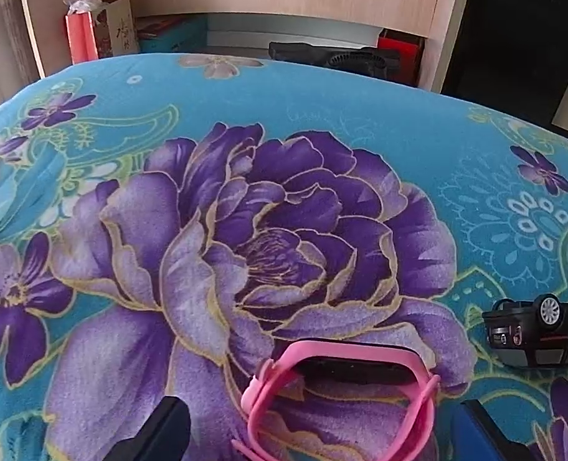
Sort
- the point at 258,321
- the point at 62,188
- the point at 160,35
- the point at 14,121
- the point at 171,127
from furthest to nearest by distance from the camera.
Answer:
the point at 160,35, the point at 14,121, the point at 171,127, the point at 62,188, the point at 258,321

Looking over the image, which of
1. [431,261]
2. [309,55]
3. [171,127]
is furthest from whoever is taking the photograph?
[309,55]

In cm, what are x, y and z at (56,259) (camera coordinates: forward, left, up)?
(15.8, 10.8, -0.9)

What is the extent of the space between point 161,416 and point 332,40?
1531 millimetres

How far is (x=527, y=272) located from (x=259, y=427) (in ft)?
0.47

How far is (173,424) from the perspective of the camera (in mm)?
95

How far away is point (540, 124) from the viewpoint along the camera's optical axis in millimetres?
989

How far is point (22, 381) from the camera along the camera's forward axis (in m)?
0.12

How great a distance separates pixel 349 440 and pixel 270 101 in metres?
0.22

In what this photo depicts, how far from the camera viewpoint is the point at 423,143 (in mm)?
226

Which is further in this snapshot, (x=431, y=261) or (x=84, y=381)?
(x=431, y=261)

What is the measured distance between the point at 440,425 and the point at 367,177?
13.2 cm

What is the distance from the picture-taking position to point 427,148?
0.22m

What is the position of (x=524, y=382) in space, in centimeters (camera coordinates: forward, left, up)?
(12.3, -9.8, -5.9)

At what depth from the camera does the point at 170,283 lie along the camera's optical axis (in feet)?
0.50

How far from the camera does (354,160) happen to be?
212 millimetres

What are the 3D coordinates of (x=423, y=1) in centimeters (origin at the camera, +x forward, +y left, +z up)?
(101.6, -41.7, 76.0)

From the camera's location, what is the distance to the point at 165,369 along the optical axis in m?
0.13

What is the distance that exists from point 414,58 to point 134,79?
111.9 centimetres

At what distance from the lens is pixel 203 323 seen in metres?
0.14

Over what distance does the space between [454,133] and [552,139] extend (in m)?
0.10

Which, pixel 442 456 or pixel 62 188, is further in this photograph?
pixel 62 188

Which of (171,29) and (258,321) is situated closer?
(258,321)
